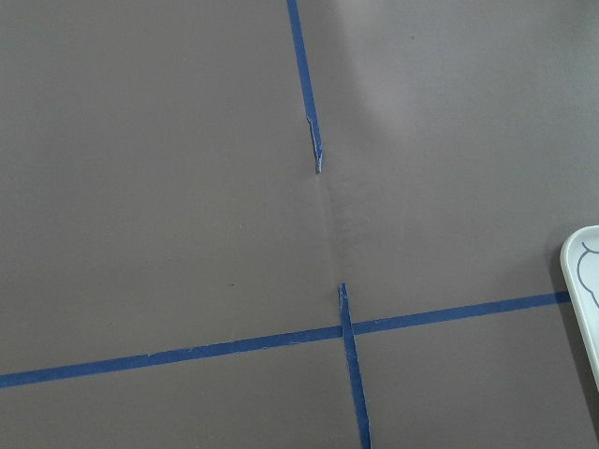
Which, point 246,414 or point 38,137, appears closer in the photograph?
point 246,414

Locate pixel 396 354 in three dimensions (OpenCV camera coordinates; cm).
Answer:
(8.3, 10.9, 37.3)

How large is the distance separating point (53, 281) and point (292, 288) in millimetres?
204

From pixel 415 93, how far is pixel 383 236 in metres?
0.15

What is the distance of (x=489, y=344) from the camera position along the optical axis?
1.249ft

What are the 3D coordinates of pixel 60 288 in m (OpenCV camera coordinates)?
(-0.204, 0.052, 0.369)

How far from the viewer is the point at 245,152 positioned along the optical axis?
1.354 feet

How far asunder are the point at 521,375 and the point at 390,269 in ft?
0.47

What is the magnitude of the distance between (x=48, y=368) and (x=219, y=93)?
286 millimetres

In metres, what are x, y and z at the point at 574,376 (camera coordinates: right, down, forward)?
(0.239, 0.130, 0.378)

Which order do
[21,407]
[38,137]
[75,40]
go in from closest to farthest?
[21,407] → [38,137] → [75,40]

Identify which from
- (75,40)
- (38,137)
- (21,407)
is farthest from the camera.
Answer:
(75,40)

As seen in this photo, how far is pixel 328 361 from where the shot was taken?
368 millimetres

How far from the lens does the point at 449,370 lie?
0.37m

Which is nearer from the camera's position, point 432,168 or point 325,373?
point 325,373

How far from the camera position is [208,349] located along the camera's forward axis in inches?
14.36

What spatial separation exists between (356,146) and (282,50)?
0.13 m

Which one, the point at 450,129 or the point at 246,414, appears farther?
the point at 450,129

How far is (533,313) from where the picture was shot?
0.39 meters

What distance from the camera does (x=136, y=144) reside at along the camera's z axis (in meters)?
0.41

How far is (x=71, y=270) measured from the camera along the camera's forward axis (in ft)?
1.23

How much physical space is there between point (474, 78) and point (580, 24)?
0.492 feet

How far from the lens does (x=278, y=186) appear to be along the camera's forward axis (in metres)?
0.41
